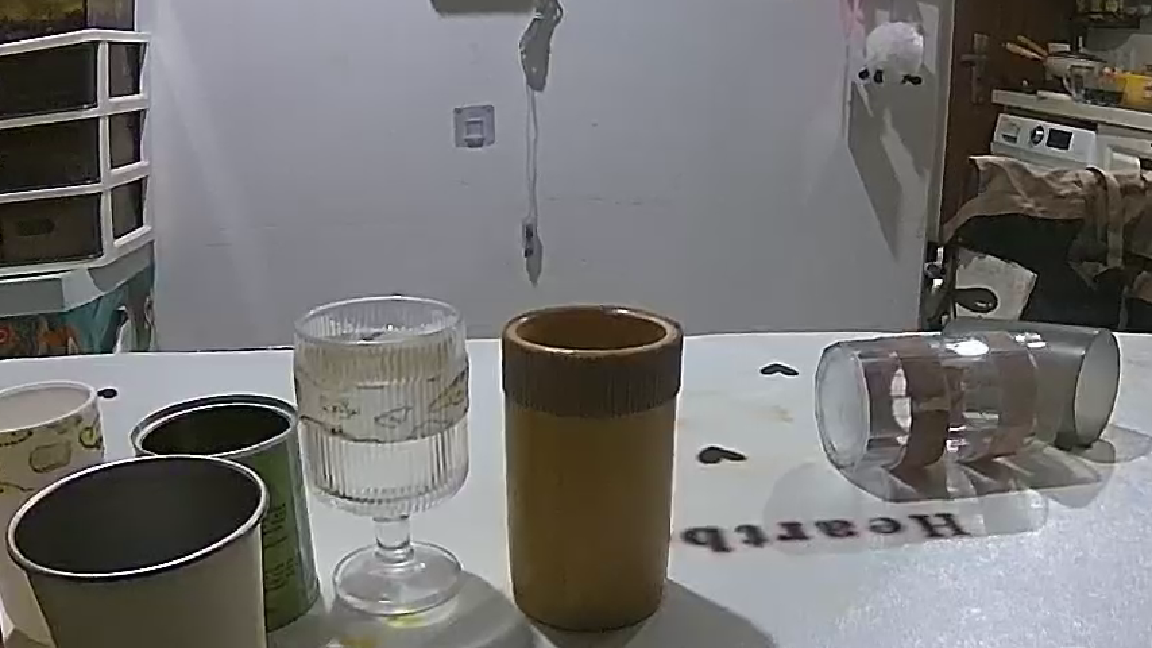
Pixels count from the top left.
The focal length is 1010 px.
**Question:** Does the brown cylinder cup seen at 590,465 have a width below 40 mm?
(A) Yes
(B) No
**Answer:** B

**Question:** Is the brown cylinder cup seen at 590,465 found to the left or right of the patterned mug in this wrist-cam image?
(A) left
(B) right
**Answer:** B

**Question:** In relation to the grey cup seen at 1079,384, is the brown cylinder cup seen at 590,465 right or left in the image?
(A) left
(B) right
**Answer:** A

**Question:** If the grey cup seen at 1079,384 stays put, does the patterned mug need a nudge closer to the camera or farther from the camera to meet it?
(A) farther
(B) closer
**Answer:** A

**Question:** Is the brown cylinder cup seen at 590,465 closer to the camera than the grey cup seen at 1079,384? Select closer if so, farther if not.
(A) closer
(B) farther
**Answer:** A

